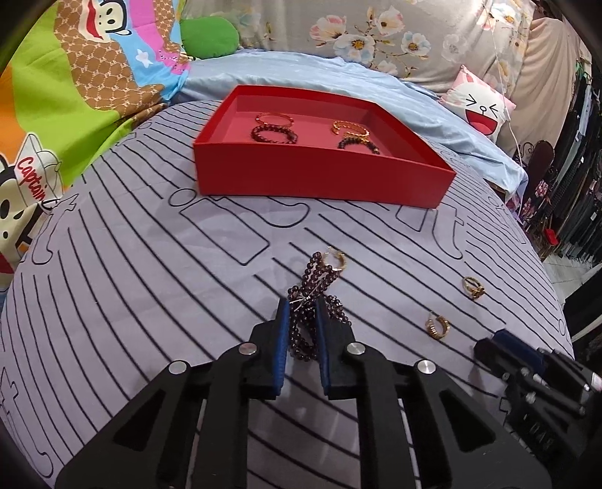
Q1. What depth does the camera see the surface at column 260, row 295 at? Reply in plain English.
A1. The z-distance from the camera to the surface at column 260, row 295 is 13.5 centimeters.

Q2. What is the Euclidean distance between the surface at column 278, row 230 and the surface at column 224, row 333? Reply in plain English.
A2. The surface at column 224, row 333 lies at a distance from the surface at column 278, row 230 of about 8.4 centimeters.

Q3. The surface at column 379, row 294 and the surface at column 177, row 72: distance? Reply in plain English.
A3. The actual distance between the surface at column 379, row 294 and the surface at column 177, row 72 is close to 63.4 centimeters.

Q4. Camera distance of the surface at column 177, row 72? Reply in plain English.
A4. From the look of it, the surface at column 177, row 72 is 39.3 centimeters from the camera.

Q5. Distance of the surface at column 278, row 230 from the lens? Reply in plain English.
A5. The camera is separated from the surface at column 278, row 230 by 17.0 centimeters.

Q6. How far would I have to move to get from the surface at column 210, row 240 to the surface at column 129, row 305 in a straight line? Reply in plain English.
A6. The segment joining the surface at column 210, row 240 and the surface at column 129, row 305 has a length of 7.3 centimeters.

